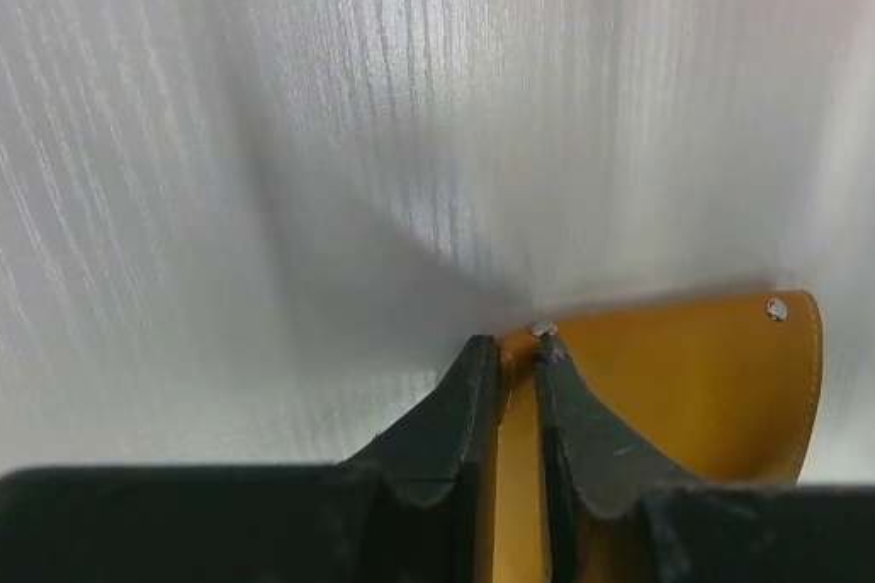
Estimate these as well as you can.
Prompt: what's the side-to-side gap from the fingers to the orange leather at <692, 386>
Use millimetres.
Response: 45 millimetres to the right

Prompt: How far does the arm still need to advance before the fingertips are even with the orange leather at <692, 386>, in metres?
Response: about 0.006 metres

